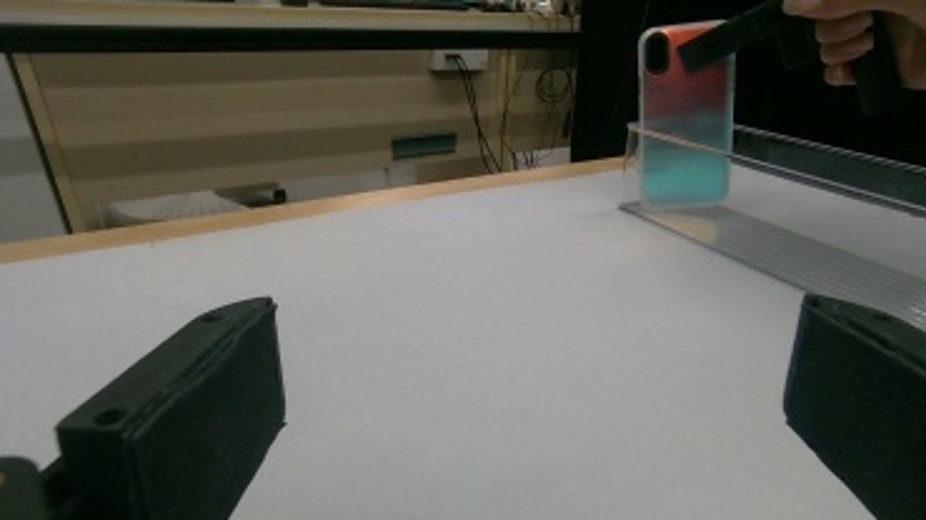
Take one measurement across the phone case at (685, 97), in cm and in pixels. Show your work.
Real span ≈ 13.7 cm
Edges: (685, 26), (685, 203)
Span in the image = 203 - 26 = 177 px
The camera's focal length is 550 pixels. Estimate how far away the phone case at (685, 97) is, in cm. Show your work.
Distance from the camera = focal length × real span / span in the image = 550 × 13.7 / 177 = 42.6 cm
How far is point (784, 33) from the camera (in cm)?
37.6
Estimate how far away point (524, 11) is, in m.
1.609
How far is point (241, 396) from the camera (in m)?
0.080
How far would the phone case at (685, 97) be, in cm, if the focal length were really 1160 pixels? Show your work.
Distance from the camera = focal length × real span / span in the image = 1160 × 13.7 / 177 = 89.8 cm
